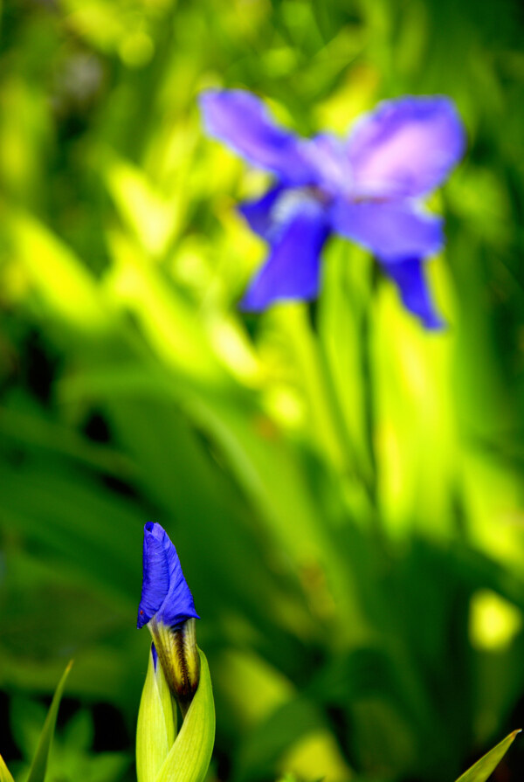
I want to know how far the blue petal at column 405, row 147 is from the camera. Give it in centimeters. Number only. 38.3
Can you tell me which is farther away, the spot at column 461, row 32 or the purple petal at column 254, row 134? spot at column 461, row 32
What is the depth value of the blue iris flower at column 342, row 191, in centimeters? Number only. 38.6
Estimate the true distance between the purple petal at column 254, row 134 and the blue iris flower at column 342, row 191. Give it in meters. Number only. 0.040
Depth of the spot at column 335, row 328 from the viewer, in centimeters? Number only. 41.3
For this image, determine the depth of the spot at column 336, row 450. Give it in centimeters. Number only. 43.2
